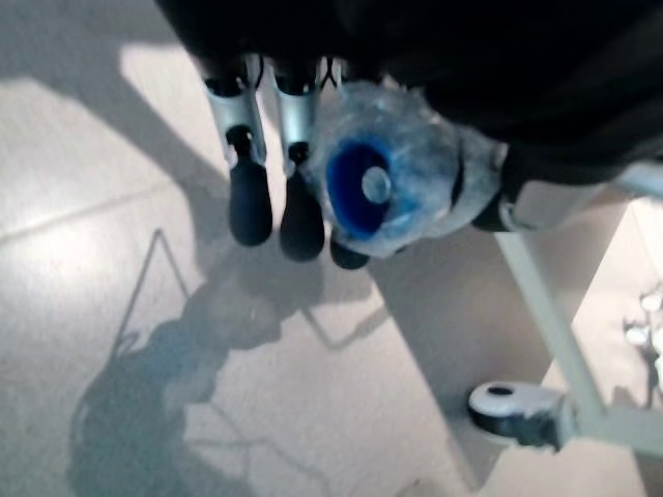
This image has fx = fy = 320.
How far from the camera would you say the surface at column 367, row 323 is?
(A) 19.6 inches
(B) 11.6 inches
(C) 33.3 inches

A

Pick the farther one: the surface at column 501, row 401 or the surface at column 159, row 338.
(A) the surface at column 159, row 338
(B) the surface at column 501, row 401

B

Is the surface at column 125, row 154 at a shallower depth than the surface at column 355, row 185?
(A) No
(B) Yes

A

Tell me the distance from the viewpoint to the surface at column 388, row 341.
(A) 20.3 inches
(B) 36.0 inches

A

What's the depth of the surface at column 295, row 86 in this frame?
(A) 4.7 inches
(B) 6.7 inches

A

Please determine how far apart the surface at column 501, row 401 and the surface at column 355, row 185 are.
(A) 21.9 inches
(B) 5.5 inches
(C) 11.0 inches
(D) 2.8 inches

A

